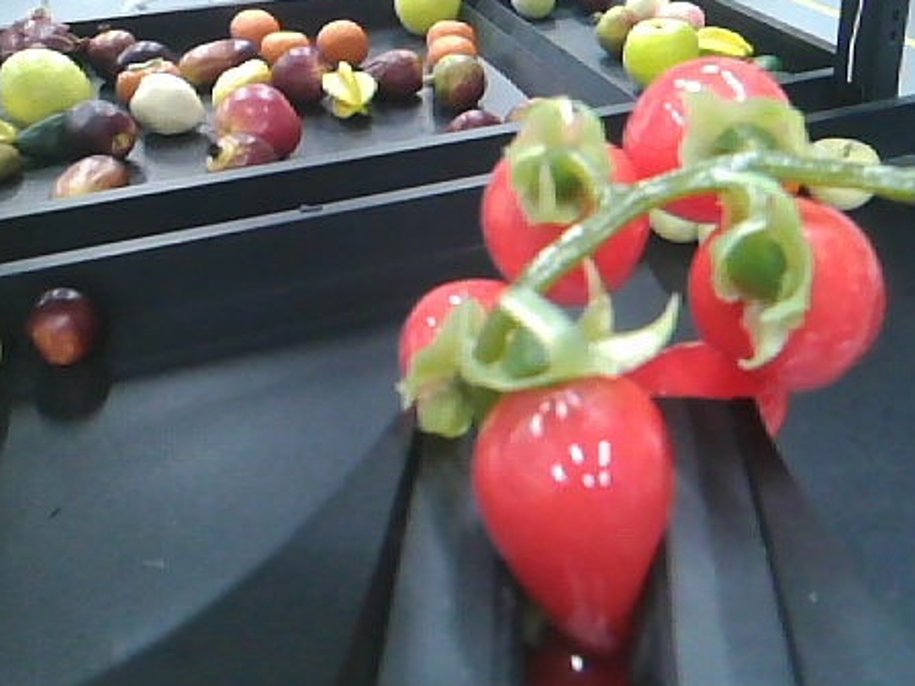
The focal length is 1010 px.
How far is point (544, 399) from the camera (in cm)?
9.4
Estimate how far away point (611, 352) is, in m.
0.10
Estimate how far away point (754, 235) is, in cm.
11.2
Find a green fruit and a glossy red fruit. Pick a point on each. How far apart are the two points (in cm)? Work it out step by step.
Green fruit: pixel (39, 82), depth ≈ 128.1 cm
Glossy red fruit: pixel (570, 456), depth ≈ 8.9 cm
Gap in the image plane ≈ 69.8 cm
Depth gap = 128.1 - 8.9 = 119.2 cm
Total distance = √(gap in the image plane² + depth gap²) = √(69.8² + 119.2²) = 138.1 cm
